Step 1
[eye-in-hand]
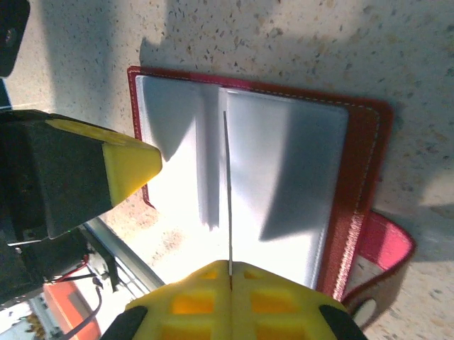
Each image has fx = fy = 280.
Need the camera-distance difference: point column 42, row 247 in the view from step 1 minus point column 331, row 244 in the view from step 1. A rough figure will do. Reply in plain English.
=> The depth of point column 42, row 247 in the view from step 1 exceeds that of point column 331, row 244 in the view from step 1 by 0.25 m.
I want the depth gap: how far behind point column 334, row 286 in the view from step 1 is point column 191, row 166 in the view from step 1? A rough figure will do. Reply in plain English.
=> Relative to point column 334, row 286 in the view from step 1, point column 191, row 166 in the view from step 1 is further back by 0.04 m.
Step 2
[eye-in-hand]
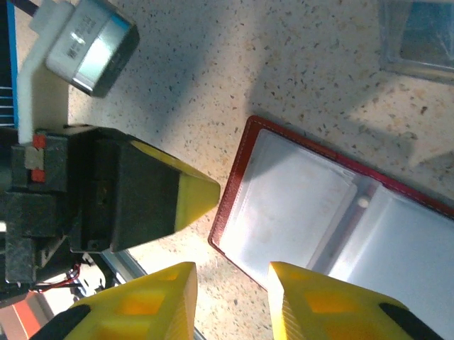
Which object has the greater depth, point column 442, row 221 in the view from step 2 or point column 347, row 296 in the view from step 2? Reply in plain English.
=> Out of point column 442, row 221 in the view from step 2 and point column 347, row 296 in the view from step 2, the one further from the camera is point column 442, row 221 in the view from step 2.
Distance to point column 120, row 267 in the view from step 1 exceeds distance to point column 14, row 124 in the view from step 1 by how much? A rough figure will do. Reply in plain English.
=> Depth-wise, point column 120, row 267 in the view from step 1 exceeds point column 14, row 124 in the view from step 1 by 0.23 m.
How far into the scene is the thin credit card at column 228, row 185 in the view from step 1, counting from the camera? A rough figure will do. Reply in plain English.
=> The z-distance from the camera to the thin credit card at column 228, row 185 in the view from step 1 is 0.14 m.
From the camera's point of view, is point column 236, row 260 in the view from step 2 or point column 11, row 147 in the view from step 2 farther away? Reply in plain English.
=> Of point column 11, row 147 in the view from step 2 and point column 236, row 260 in the view from step 2, the more remote from the camera is point column 236, row 260 in the view from step 2.
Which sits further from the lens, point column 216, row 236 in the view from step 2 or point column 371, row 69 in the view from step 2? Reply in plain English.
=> Of point column 371, row 69 in the view from step 2 and point column 216, row 236 in the view from step 2, the one farther from the camera is point column 216, row 236 in the view from step 2.
